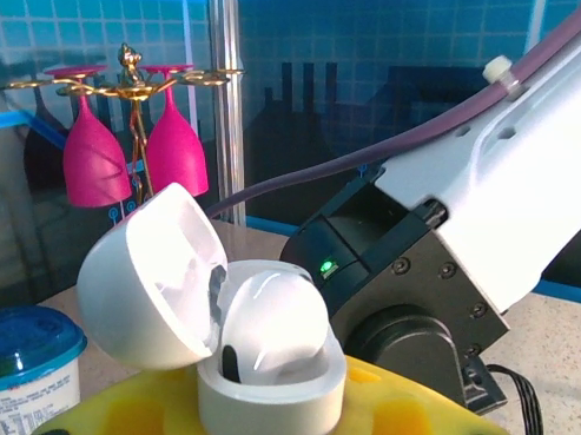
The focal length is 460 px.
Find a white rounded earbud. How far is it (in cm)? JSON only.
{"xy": [276, 327], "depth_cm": 6.5}
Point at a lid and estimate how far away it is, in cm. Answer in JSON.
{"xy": [21, 344], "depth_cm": 37.4}
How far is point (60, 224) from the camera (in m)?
0.654
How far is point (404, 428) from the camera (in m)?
0.069
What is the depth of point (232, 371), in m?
0.063
